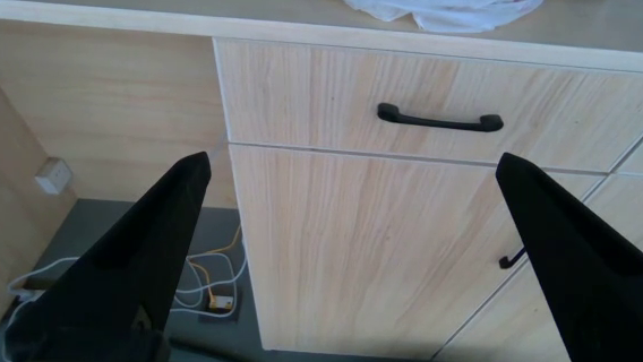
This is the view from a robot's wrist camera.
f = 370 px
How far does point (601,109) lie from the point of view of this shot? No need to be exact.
37 centimetres

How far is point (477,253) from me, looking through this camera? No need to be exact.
59 centimetres

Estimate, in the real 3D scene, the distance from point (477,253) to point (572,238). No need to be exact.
54 centimetres

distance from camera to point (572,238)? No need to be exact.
9 centimetres

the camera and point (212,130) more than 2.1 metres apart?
No

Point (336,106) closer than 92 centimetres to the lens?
Yes

